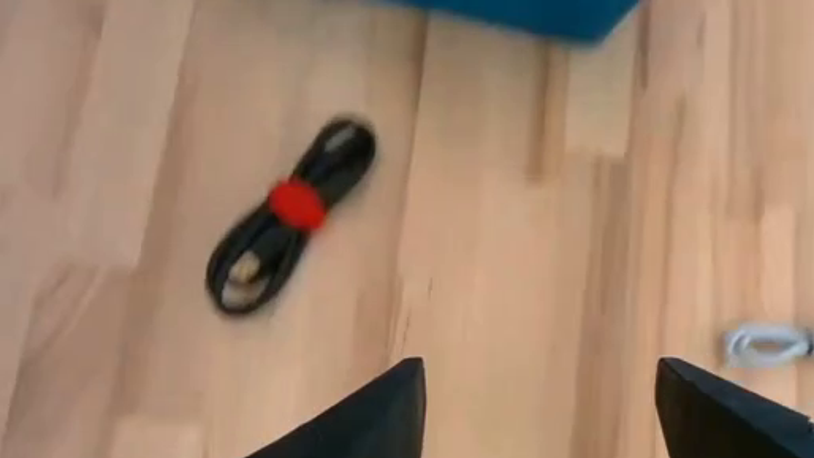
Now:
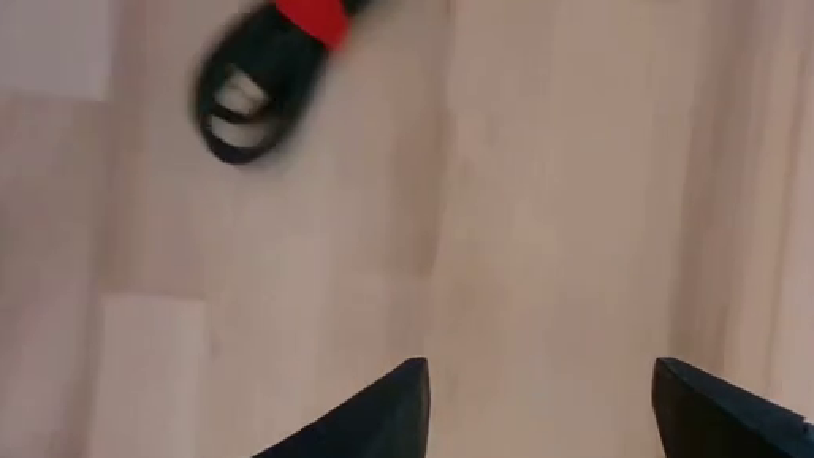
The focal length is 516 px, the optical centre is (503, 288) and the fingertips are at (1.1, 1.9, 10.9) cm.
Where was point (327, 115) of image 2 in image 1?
[307, 278]
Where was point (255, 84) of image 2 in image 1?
[256, 259]
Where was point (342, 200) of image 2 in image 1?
[316, 343]
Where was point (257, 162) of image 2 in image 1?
[251, 315]
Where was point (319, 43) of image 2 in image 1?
[302, 229]
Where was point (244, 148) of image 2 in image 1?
[243, 305]
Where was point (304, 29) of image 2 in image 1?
[292, 223]
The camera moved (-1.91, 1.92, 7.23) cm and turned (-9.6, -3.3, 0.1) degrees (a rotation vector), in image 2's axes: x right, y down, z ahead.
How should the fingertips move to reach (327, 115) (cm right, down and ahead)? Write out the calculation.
In image 1: (307, 278)
Lens distortion: small
With the camera's turn undone = (307, 278) rotated by (9.6, 3.3, -0.1) degrees = (337, 192)
Disparity in y = 192 − 115 = 77 px
Pixels from centre = 192 − 288 = -96 px
Depth = (focal length × move down − pixels from centre × move ahead) ÷ disparity = (516 × 1.92 − (-96) × 7.23) ÷ 77 = (990.72 − (-694.08)) ÷ 77 = 1684.8 ÷ 77 = 21.9 cm
Right of the camera = (x − centre x) × depth ÷ focal length = (327 − 503) × 21.9 ÷ 516 = -7.5 cm
Down from the camera = (y − centre y) × depth ÷ focal length = (115 − 288) × 21.9 ÷ 516 = -7.3 cm
From the fingertips = (right, down, depth) − fingertips = (-7.5, -7.3, 21.9) − (1.1, 1.9, 10.9) = (-8.6, -9.2, 11.0) cm
Between the fingers? no
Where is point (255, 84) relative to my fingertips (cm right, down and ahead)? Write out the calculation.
In image 1: (256, 259)
Lens distortion: small
With the camera's turn undone = (256, 259) rotated by (9.6, 3.3, -0.1) degrees = (286, 173)
Disparity in y = 173 − 84 = 89 px
Pixels from centre = 173 − 288 = -115 px
Depth = (focal length × move down − pixels from centre × move ahead) ÷ disparity = (516 × 1.92 − (-115) × 7.23) ÷ 89 = (990.72 − (-831.45)) ÷ 89 = 1822.17 ÷ 89 = 20.5 cm
Right of the camera = (x − centre x) × depth ÷ focal length = (255 − 503) × 20.5 ÷ 516 = -9.9 cm
Down from the camera = (y − centre y) × depth ÷ focal length = (84 − 288) × 20.5 ÷ 516 = -8.1 cm
From the fingertips = (right, down, depth) − fingertips = (-9.9, -8.1, 20.5) − (1.1, 1.9, 10.9) = (-11.0, -10.0, 9.6) cm
Between the fingers? no
